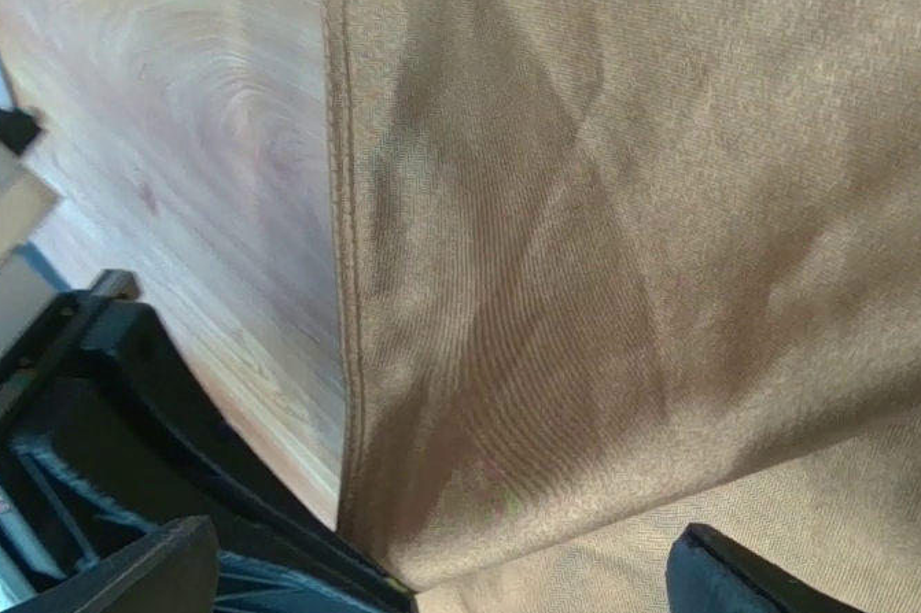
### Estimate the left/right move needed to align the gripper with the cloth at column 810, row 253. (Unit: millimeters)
Right 61 mm

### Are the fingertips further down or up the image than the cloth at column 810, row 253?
Down

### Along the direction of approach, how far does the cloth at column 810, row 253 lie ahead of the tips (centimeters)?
Roughly 3.4 cm

